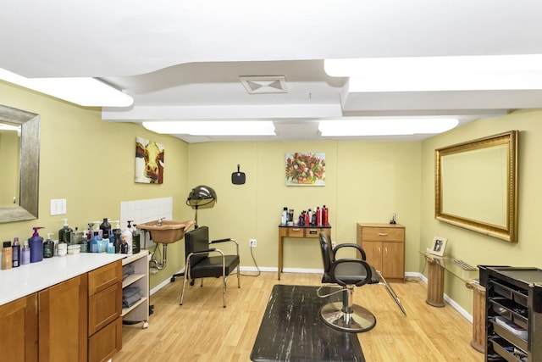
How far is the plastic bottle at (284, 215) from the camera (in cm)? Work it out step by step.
Opposite edges: (286, 206), (283, 225)
Real size ~ 28.7 cm
Apparent size = sqrt((286 - 283)**2 + (225 - 206)**2) = 19 px
Focal length ~ 290 px
Distance = focal length * real size / apparent size = 290 * 28.7 / 19 = 438.1 cm
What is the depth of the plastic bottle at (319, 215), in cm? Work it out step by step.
Opposite edges: (319, 206), (318, 226)
Real size ~ 29.6 cm
Apparent size = sqrt((319 - 318)**2 + (226 - 206)**2) = 20 px
Distance = focal length * real size / apparent size = 290 * 29.6 / 20 = 429.2 cm
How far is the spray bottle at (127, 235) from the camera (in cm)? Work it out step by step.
Opposite edges: (128, 221), (128, 254)
Real size ~ 29.1 cm
Apparent size = 254 - 221 = 33 px
Distance = focal length * real size / apparent size = 290 * 29.1 / 33 = 255.7 cm
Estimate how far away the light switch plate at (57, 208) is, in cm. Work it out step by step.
Opposite edges: (58, 198), (58, 215)
Real size ~ 13.2 cm
Apparent size = 215 - 198 = 17 px
Distance = focal length * real size / apparent size = 290 * 13.2 / 17 = 225.2 cm
